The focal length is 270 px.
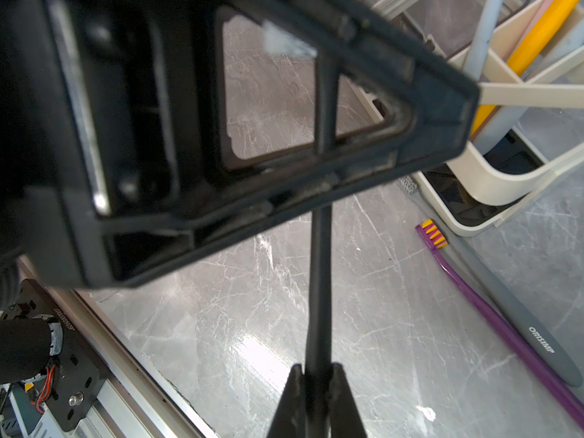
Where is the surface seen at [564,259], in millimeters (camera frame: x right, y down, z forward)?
(203, 28, 186)

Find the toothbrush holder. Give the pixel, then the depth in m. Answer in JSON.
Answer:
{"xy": [569, 94], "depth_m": 0.115}

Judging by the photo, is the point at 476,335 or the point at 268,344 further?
the point at 268,344

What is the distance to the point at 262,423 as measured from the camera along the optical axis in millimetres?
243

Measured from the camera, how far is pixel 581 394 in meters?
0.166

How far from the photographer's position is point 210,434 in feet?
0.856

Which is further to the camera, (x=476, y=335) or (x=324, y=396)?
(x=476, y=335)

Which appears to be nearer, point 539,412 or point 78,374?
point 539,412

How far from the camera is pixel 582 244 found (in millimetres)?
183

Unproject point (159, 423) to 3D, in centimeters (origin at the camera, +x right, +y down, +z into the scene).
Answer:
(-13.1, 19.2, 28.7)

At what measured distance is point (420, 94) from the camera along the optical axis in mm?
54

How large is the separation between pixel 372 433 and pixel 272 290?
0.450ft

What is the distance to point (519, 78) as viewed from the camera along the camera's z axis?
132 mm

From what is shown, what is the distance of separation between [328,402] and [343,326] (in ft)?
0.545

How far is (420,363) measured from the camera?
8.11 inches

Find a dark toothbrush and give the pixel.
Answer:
(320, 259)

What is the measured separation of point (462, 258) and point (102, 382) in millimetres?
391

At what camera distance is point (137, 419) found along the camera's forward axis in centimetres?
29.7

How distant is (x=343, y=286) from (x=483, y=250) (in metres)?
0.119
